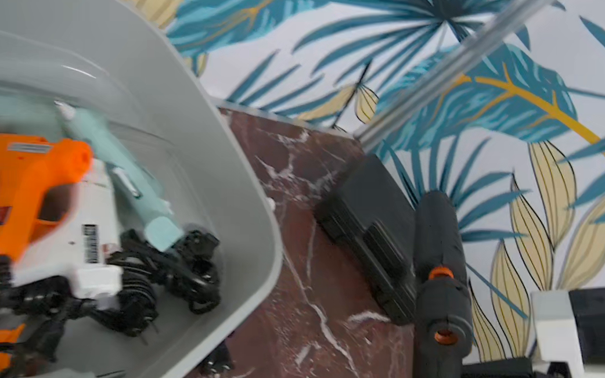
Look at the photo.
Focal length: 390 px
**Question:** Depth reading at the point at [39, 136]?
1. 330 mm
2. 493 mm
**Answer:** 1.

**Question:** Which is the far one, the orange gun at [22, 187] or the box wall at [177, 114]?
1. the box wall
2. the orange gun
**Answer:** 1.

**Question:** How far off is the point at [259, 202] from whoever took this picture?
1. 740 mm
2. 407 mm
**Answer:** 2.

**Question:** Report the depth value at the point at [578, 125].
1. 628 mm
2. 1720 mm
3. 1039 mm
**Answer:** 1.

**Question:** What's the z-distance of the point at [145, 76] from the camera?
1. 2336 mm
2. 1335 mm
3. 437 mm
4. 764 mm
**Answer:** 3.

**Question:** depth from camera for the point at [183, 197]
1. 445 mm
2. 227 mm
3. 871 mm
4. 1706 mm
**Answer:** 1.

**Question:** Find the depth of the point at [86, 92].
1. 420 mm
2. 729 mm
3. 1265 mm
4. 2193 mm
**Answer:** 1.

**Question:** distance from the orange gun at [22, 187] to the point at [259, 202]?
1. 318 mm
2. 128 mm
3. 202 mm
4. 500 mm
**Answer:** 3.

